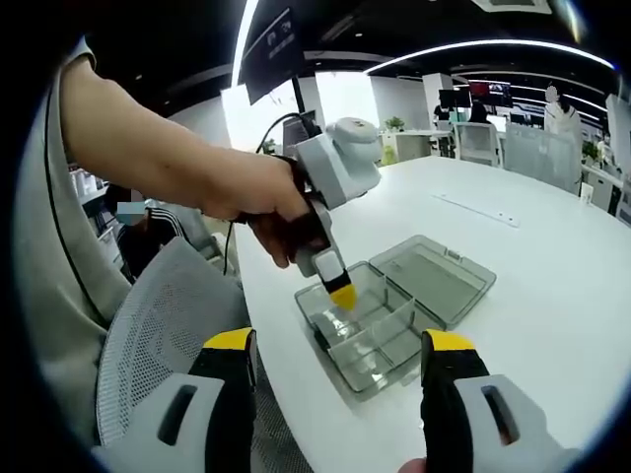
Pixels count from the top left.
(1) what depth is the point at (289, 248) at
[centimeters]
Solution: 20.2cm
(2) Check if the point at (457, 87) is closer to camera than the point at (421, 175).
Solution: no
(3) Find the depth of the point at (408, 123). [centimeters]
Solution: 475.5cm
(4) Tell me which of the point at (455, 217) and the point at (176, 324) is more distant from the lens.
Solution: the point at (455, 217)
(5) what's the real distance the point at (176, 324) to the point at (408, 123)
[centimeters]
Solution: 606.3cm
